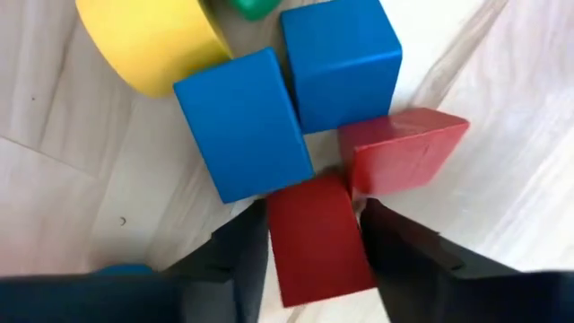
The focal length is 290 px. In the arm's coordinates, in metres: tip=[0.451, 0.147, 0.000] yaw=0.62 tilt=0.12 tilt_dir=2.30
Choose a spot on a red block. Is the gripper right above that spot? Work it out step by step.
Red block: pixel (324, 269)
Spot straight below the gripper: (314, 212)
Gap right in the image ≈ 0.001 m
Gap up in the image ≈ -0.007 m
Image right, in the arm's axes = (cos(yaw), sin(yaw)) = (cos(0.62), sin(0.62)) = (0.814, 0.581)
Image up, in the arm's axes = (-sin(yaw), cos(yaw)) = (-0.581, 0.814)
Move = gap right × image right + gap up × image up = 0.001 × (0.814, 0.581) + (-0.007) × (-0.581, 0.814) = (0.005, -0.005) m
Target = tip + move = (0.451, 0.147) + (0.005, -0.005) = (0.456, 0.142) m
Length of the move = √(0.005² + (-0.005)²) = 0.007 m
Lined up (within 0.02 m)? 0.007 < 0.02, so yes
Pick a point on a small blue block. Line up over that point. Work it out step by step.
Small blue block: pixel (234, 99)
Spot straight below the gripper: (314, 212)
Gap right in the image ≈ -0.024 m
Gap up in the image ≈ 0.043 m
Image right, in the arm's axes = (cos(yaw), sin(yaw)) = (cos(0.62), sin(0.62)) = (0.814, 0.581)
Image up, in the arm's axes = (-sin(yaw), cos(yaw)) = (-0.581, 0.814)
Move = gap right × image right + gap up × image up = -0.024 × (0.814, 0.581) + 0.043 × (-0.581, 0.814) = (-0.045, 0.021) m
Target = tip + move = (0.451, 0.147) + (-0.045, 0.021) = (0.406, 0.168) m
Length of the move = √((-0.045)² + 0.021²) = 0.050 m
Lined up before moving (within 0.02 m)? 0.050 ≥ 0.02, so no
